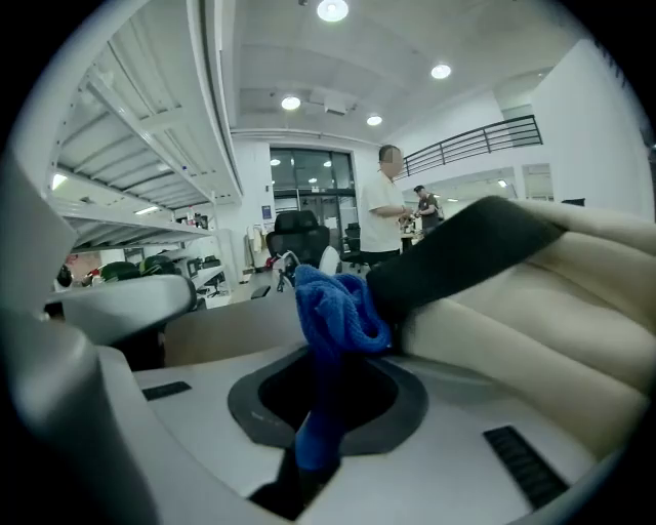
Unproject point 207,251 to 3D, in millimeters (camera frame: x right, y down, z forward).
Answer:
(-4023, -386, 4193)

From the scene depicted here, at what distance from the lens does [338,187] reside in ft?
19.727

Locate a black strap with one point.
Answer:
(461, 256)

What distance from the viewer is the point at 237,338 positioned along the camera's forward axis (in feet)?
0.808

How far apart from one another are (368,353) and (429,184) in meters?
6.191

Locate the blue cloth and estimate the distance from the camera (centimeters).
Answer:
[335, 309], 8.7 centimeters

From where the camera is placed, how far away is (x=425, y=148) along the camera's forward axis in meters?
4.114

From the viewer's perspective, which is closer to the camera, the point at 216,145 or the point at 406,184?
the point at 216,145

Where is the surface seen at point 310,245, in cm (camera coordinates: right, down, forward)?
(-17.8, -14.7, 123.6)

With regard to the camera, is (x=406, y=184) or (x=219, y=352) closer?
(x=219, y=352)

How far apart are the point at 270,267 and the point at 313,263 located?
412.6cm

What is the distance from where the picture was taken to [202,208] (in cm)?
397.8

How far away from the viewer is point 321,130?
15.997ft

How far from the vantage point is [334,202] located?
6.058 meters

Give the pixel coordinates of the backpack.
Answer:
(543, 328)

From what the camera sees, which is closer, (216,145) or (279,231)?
(279,231)

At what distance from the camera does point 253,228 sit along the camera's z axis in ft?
15.056

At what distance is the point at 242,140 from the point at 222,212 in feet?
8.673

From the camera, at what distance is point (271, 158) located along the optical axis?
4813 millimetres

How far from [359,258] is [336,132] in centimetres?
579.7
